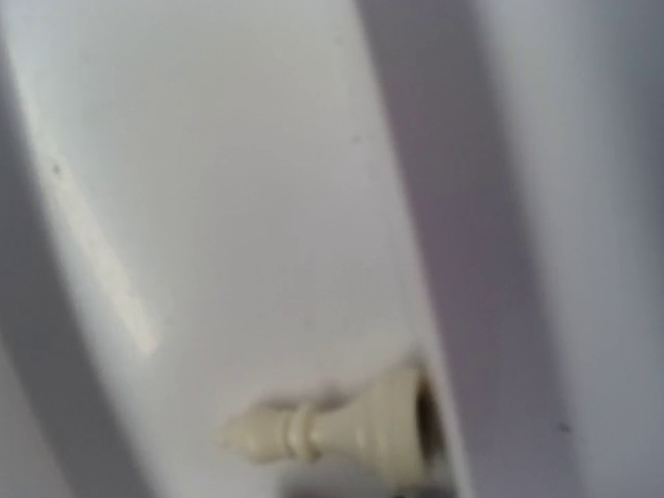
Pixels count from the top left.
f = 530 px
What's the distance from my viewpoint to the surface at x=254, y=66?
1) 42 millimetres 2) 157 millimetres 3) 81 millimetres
3
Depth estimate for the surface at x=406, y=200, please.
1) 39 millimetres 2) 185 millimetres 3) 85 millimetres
3
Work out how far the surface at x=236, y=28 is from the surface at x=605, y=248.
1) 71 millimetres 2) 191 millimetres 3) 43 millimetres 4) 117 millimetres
1
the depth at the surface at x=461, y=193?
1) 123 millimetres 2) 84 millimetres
2
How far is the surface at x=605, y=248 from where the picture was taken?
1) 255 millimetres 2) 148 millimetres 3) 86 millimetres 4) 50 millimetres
3
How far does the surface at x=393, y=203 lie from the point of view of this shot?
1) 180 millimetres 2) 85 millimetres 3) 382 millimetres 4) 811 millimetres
2
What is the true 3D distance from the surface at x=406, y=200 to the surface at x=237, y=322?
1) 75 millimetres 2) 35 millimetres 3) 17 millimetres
2
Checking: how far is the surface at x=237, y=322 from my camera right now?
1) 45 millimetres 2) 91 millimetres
2
